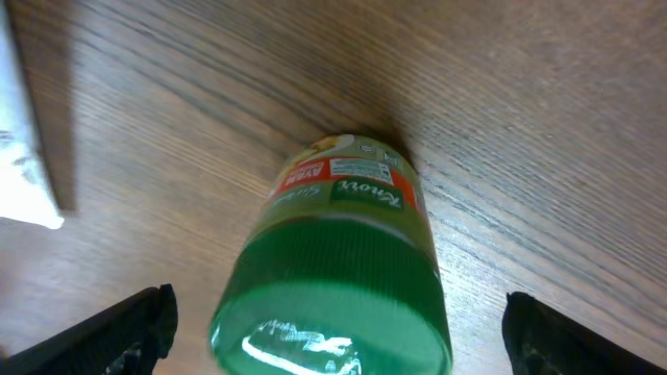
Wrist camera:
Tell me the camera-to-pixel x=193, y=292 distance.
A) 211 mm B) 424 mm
A
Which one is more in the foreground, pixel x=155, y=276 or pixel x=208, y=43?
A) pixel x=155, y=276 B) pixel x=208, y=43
B
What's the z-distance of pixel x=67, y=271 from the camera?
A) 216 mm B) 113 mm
A
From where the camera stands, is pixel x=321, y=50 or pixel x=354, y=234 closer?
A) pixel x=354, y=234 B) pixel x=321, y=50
A
